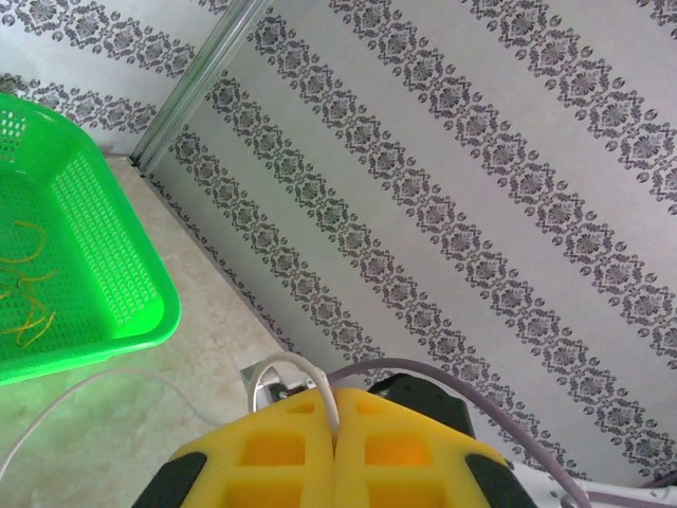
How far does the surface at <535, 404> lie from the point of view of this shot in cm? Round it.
67 cm
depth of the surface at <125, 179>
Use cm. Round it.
74 cm
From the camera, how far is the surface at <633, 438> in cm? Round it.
63 cm
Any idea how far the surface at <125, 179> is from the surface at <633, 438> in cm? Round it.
93 cm
